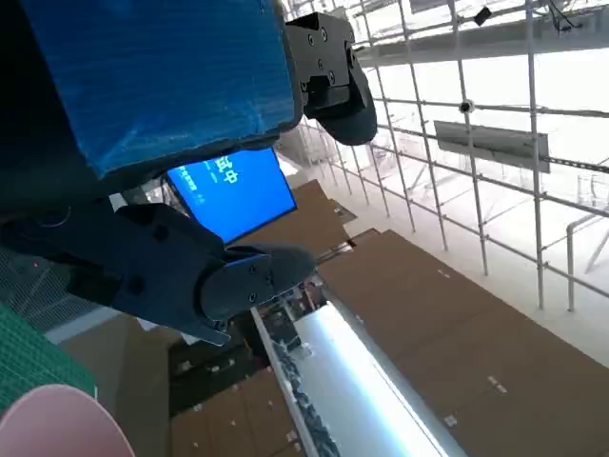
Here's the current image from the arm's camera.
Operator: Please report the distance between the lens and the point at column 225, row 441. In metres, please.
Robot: approx. 2.43 m
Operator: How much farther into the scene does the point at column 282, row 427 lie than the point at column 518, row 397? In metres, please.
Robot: approx. 0.39 m
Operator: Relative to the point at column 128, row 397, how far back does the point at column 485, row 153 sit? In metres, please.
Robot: approx. 0.83 m
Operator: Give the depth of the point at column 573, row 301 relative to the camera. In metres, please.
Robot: approx. 2.81 m
